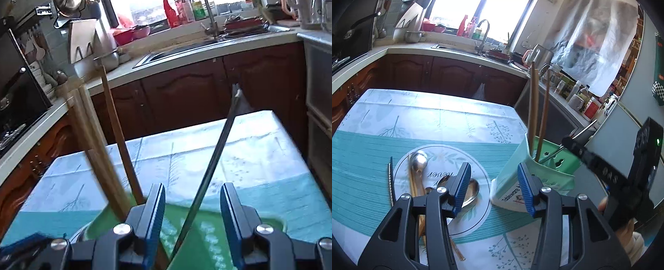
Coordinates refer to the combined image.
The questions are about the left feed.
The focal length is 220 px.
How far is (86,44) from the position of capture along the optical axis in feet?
3.795

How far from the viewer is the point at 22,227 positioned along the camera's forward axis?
39.8 cm

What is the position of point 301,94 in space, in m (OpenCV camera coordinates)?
(0.627, -0.193, 0.845)

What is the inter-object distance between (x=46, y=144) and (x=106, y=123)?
344 mm

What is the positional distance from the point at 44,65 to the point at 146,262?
132.3 cm

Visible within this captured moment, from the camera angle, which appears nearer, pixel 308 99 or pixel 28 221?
pixel 28 221

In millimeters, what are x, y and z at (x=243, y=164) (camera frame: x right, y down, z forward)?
(135, 53, 358)

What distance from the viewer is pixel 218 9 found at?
1.250 meters

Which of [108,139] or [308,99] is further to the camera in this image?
[108,139]

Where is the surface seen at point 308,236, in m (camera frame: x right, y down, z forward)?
(0.171, 0.127, 0.199)

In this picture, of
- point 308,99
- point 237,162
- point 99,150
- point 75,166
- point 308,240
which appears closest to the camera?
point 99,150

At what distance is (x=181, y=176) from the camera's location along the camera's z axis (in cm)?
39.0

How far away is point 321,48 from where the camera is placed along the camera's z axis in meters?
0.562

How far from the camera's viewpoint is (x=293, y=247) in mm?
61

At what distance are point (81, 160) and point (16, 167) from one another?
0.865 ft

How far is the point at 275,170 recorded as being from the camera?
316 millimetres

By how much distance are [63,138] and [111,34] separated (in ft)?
2.862

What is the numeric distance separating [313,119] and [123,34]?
1277mm

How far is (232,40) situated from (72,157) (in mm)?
809

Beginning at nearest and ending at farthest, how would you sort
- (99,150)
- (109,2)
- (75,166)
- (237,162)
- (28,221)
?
1. (99,150)
2. (237,162)
3. (28,221)
4. (75,166)
5. (109,2)

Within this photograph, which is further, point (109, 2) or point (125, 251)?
point (109, 2)

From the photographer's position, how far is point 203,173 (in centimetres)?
37.5

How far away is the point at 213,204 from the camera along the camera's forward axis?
0.307 m
